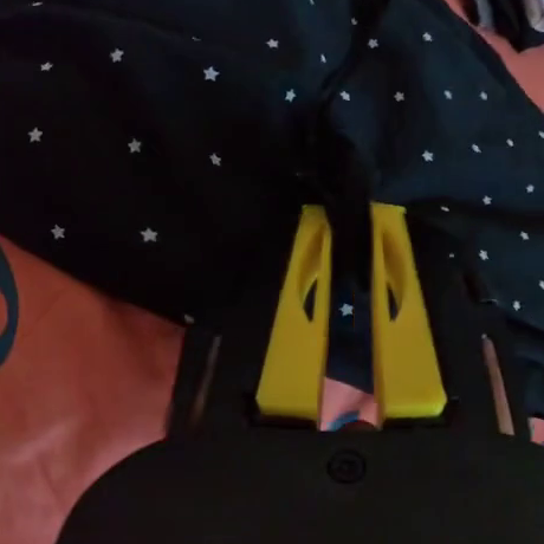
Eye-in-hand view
Q: Which object has the greater depth, the spot at pixel (409, 395) or the spot at pixel (81, 345)? Reply in plain English.
A: The spot at pixel (81, 345) is more distant.
Q: How much distance separates the camera from the spot at pixel (510, 50) (metres)? Reply in plain English.
A: Its depth is about 0.212 m.
Q: What is the depth value of the spot at pixel (112, 376) (metres)? Reply in plain English.
A: 0.148 m, roughly.
Q: Distance, the spot at pixel (81, 345) to the spot at pixel (409, 395) (metres)? Reply in plain English.
A: It comes to 0.142 m.
